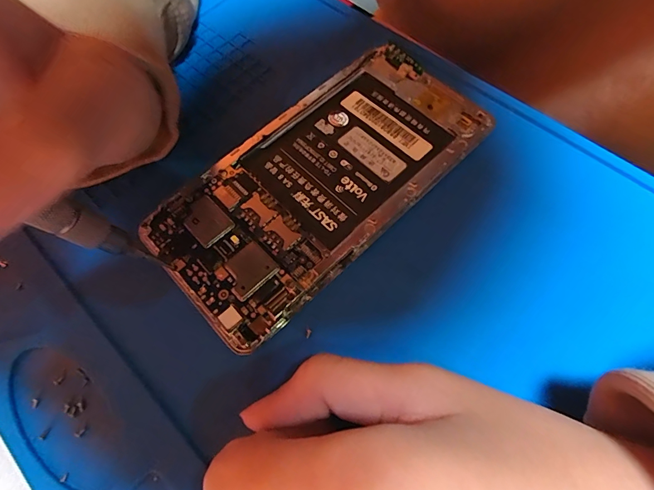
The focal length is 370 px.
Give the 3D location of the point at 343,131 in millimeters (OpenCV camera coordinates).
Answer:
(7, -49, 162)

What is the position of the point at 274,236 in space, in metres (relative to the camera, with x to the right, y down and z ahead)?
(-0.020, -0.003, 0.139)

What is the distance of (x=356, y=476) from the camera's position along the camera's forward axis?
0.067 meters

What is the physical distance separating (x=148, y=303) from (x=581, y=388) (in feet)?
0.489

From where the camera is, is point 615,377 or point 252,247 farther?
point 252,247

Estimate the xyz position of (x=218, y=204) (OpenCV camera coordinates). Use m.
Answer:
(-0.043, -0.016, 0.147)

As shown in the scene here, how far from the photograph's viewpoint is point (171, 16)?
0.172 meters

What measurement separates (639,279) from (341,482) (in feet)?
0.490

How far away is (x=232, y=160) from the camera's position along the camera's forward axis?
0.513 feet

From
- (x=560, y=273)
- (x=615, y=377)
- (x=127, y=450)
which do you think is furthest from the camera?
(x=560, y=273)

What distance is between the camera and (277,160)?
15.8cm

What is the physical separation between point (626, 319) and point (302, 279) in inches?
4.63

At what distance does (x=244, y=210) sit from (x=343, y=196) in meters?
0.039

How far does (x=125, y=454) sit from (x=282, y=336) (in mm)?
60

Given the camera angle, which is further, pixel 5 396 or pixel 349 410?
pixel 5 396

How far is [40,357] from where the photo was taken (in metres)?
0.131

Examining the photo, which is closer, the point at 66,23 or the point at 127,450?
the point at 127,450

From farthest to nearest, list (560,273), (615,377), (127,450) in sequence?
(560,273) → (127,450) → (615,377)

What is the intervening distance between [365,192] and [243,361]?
78mm

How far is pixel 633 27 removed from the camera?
18.6cm

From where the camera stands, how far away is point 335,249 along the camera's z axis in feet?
0.451

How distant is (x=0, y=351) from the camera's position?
132 mm

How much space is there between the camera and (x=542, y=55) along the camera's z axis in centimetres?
23.4
